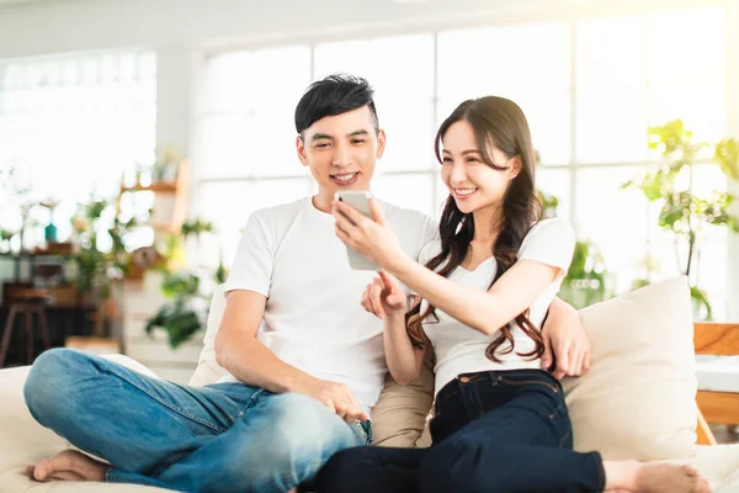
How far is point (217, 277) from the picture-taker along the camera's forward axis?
5.27m

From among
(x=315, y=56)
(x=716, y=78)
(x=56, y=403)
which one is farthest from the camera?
(x=315, y=56)

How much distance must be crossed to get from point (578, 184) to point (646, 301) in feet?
11.7

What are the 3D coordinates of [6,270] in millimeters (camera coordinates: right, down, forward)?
(-3245, 215, 6797)

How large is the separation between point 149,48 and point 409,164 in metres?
2.44

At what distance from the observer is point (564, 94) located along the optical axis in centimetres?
523

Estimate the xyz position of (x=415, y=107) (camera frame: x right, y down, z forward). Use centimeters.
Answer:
(34, -102, 559)

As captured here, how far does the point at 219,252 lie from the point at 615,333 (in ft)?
13.7

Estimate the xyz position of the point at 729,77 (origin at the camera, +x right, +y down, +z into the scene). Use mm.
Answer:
(2260, -1062, 4766)

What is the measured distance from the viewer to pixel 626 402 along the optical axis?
1635 mm

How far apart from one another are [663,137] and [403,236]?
9.42ft

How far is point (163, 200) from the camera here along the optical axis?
597 centimetres

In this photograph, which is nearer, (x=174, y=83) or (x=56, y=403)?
(x=56, y=403)

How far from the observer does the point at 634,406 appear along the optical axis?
163cm

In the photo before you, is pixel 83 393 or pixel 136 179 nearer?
pixel 83 393

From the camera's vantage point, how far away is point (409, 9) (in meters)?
5.41

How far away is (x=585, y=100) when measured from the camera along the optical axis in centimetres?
518

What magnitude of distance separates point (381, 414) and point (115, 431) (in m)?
0.62

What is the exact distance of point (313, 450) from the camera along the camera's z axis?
1403mm

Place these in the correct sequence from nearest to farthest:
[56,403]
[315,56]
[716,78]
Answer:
1. [56,403]
2. [716,78]
3. [315,56]

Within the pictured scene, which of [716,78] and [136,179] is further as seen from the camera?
[136,179]

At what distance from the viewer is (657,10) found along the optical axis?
4980mm

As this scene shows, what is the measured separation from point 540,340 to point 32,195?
6330 millimetres
